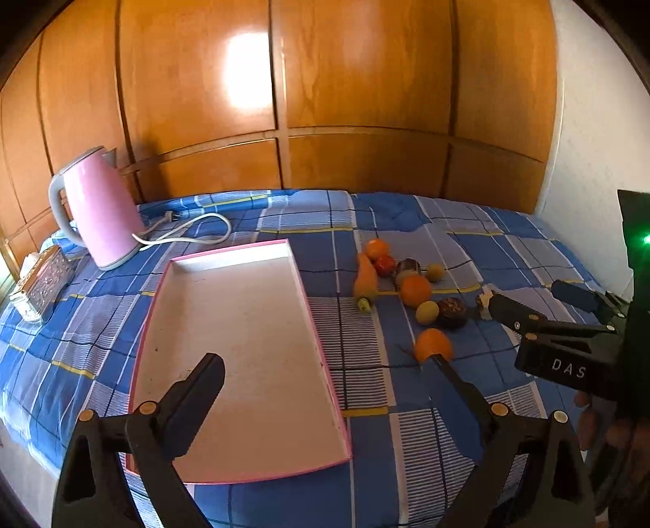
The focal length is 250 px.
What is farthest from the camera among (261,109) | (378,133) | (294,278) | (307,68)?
(378,133)

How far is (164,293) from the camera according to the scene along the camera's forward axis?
289 millimetres

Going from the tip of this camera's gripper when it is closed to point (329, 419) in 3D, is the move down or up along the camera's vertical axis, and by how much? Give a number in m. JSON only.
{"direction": "down", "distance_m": 0.081}

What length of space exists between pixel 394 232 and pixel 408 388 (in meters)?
0.288

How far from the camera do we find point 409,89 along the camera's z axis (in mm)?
383

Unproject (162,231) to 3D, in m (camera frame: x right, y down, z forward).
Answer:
(-0.352, -0.113, 0.460)

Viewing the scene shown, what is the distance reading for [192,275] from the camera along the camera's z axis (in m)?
0.337

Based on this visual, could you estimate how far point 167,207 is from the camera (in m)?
0.502

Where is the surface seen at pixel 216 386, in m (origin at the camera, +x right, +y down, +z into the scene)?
(-0.047, 0.045, 0.096)

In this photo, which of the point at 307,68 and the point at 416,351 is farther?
the point at 307,68

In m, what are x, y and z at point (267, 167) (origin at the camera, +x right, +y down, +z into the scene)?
(-0.122, -0.254, 0.497)

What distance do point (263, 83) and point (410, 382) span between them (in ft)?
1.822

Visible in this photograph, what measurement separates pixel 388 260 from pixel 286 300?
0.150m

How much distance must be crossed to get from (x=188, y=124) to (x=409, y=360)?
594 mm

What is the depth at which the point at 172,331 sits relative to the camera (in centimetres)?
26.1

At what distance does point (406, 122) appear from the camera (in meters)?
0.437

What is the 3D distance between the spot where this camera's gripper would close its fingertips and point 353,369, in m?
0.116

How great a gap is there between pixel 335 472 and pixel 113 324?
34.6 centimetres

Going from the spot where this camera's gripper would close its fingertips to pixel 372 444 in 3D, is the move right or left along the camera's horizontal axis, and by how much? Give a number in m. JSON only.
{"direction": "right", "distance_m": 0.041}

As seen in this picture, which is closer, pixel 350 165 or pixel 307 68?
pixel 307 68

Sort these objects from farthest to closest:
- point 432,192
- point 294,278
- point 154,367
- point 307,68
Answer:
point 432,192 → point 307,68 → point 294,278 → point 154,367

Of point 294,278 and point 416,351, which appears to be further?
point 294,278

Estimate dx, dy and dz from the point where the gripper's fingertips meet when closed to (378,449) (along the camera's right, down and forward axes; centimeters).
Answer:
(4.6, 10.2, 3.8)

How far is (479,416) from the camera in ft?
0.201

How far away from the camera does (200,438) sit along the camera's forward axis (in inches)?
6.65

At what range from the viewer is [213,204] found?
0.521 metres

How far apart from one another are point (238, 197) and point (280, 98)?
0.239 metres
